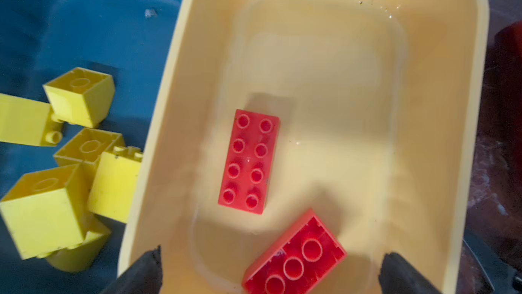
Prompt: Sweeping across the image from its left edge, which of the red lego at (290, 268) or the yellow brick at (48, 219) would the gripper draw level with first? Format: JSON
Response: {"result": "the yellow brick"}

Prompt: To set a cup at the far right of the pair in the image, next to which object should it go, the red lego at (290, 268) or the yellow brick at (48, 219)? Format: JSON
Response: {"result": "the red lego"}

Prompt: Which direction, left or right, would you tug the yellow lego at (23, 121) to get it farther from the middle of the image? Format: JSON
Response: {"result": "left"}

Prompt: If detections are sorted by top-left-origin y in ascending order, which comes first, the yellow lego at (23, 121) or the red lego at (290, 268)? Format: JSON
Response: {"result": "the yellow lego"}

